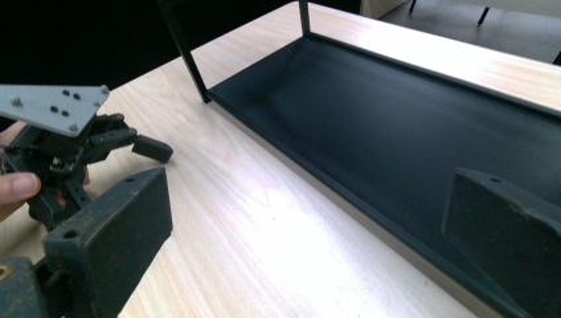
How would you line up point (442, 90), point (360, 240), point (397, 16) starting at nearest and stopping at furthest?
point (360, 240), point (442, 90), point (397, 16)

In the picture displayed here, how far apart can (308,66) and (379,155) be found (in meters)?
0.18

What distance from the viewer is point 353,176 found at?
255 millimetres

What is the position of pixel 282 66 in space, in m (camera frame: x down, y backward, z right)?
(-0.128, -0.395, 0.004)

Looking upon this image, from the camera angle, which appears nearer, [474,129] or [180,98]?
[474,129]

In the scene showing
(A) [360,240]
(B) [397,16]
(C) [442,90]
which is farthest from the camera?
(B) [397,16]

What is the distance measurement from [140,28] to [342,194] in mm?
1227

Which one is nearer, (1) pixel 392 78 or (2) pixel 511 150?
(2) pixel 511 150

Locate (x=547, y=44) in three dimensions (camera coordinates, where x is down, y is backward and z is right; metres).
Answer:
(-0.561, -1.393, 1.303)

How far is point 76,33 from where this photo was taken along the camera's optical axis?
1.02 meters

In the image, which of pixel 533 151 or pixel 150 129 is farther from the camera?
pixel 150 129

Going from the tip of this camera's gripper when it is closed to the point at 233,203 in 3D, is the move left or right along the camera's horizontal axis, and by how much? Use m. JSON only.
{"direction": "left", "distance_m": 0.052}

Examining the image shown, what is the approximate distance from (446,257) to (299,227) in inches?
4.24

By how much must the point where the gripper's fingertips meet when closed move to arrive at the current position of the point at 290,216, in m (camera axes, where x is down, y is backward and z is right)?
(0.041, -0.135, 0.000)

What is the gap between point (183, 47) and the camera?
322mm

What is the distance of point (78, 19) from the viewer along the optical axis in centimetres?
101.0

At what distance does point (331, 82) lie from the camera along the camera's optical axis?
1.159 feet

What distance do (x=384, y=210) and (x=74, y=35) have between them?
1.24 metres

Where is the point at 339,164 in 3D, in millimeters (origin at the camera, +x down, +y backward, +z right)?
(5, -266, 55)

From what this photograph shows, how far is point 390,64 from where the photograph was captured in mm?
353

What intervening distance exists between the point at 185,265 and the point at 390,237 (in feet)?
0.54

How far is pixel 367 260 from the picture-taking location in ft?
0.70

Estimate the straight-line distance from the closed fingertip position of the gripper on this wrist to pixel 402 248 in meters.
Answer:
0.14

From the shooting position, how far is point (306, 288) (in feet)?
0.68

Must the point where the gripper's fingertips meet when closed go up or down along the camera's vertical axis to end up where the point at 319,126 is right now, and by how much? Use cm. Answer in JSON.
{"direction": "up", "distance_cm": 4.3}

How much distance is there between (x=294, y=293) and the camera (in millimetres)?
204

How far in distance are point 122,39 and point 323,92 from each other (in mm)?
1106
